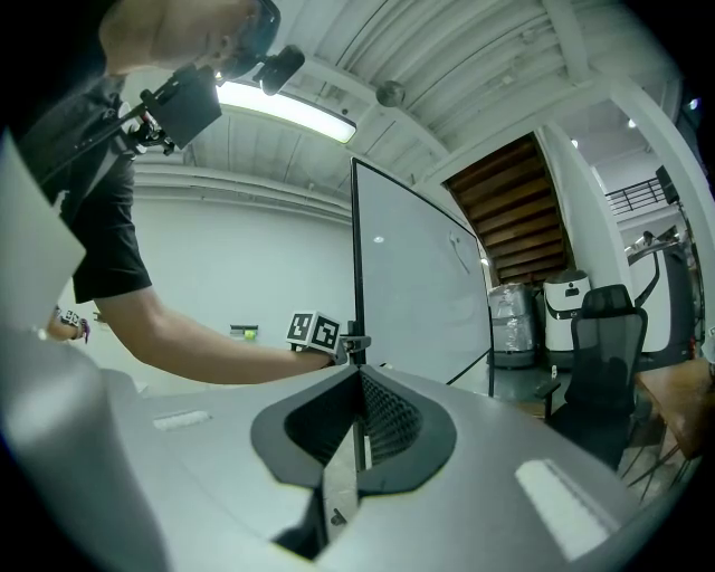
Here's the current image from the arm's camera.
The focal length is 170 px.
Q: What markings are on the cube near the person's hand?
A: It has black and white square marker patterns on its faces.
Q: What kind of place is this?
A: An indoor workspace or office
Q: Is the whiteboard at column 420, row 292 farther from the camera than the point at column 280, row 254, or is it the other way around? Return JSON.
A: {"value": "point at column 280, row 254"}
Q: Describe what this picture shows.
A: A fisheye view past a gripper shows a person in a dark short-sleeved shirt reaching out beside a whiteboard, with an office chair and large machines in the background.
